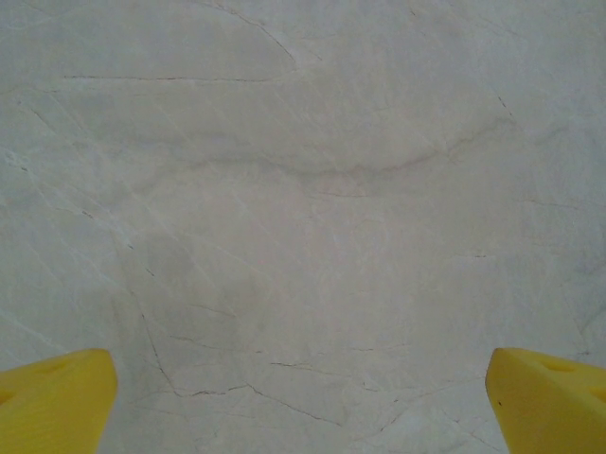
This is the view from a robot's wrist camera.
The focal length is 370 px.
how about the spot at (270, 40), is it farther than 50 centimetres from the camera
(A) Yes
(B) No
B
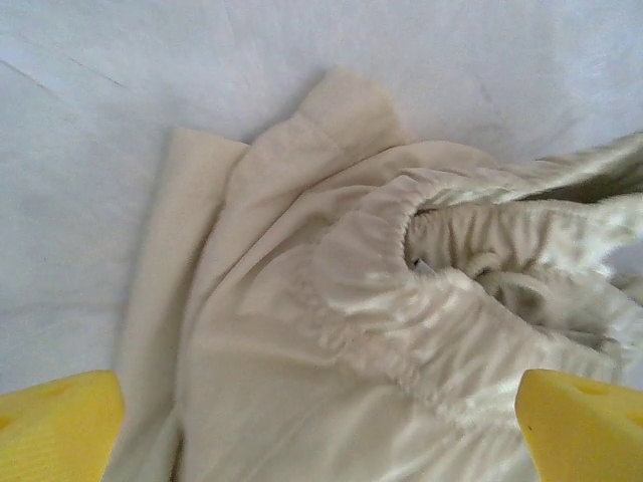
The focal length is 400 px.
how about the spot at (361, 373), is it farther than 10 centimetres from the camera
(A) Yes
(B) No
A
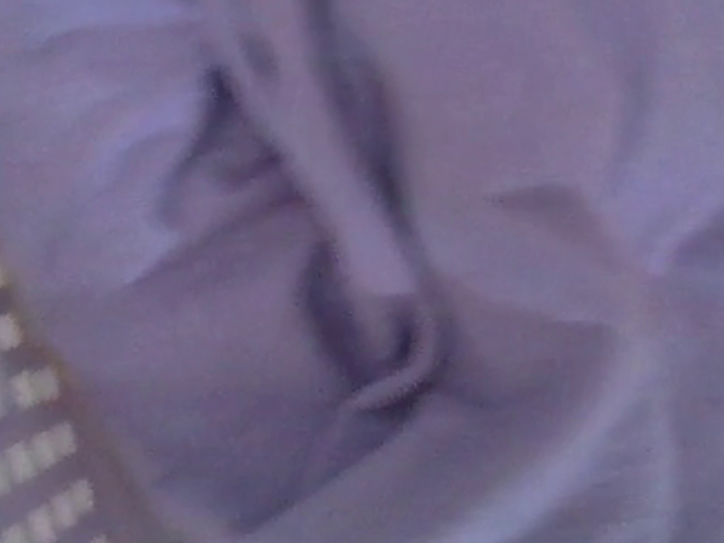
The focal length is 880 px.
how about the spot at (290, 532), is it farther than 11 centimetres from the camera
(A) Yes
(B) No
A
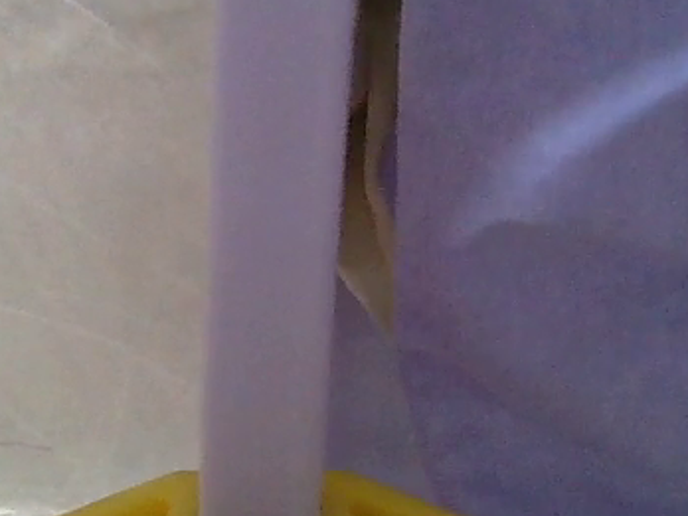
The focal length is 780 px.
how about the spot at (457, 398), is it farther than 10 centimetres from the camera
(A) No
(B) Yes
B
